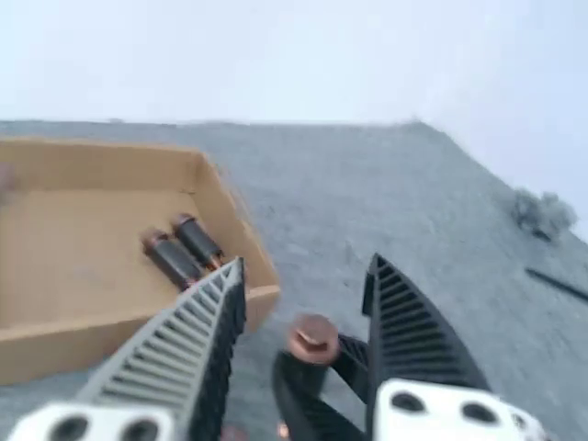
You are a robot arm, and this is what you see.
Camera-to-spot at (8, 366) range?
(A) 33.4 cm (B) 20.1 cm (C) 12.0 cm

(B) 20.1 cm

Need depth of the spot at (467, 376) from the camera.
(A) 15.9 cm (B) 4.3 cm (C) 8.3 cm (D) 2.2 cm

(C) 8.3 cm

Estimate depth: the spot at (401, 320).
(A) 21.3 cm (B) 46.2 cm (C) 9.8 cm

(C) 9.8 cm

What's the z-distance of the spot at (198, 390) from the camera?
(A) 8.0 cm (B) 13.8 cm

(A) 8.0 cm

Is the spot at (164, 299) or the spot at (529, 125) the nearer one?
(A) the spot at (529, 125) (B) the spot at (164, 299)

(B) the spot at (164, 299)

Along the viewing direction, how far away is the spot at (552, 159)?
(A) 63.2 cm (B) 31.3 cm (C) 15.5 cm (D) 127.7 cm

(A) 63.2 cm

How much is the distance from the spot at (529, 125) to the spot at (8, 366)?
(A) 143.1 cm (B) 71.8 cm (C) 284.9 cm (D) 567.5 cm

(B) 71.8 cm

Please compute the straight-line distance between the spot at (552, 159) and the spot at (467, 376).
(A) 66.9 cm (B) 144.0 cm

(A) 66.9 cm

